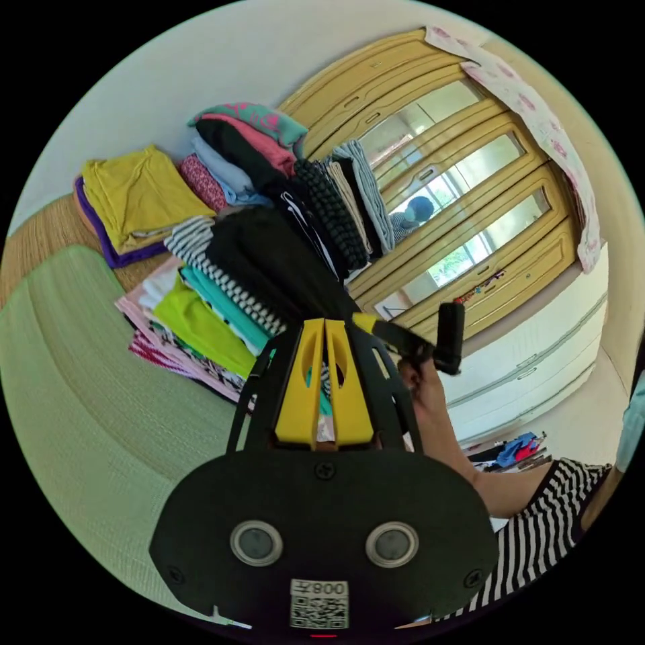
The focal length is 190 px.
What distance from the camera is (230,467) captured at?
0.147ft

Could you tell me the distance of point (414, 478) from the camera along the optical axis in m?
0.042

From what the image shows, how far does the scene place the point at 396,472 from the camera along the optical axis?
4.5 centimetres

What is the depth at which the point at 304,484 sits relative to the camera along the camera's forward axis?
1.69 inches

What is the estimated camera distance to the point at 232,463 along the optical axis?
0.151 ft

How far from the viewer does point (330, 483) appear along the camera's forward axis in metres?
0.043
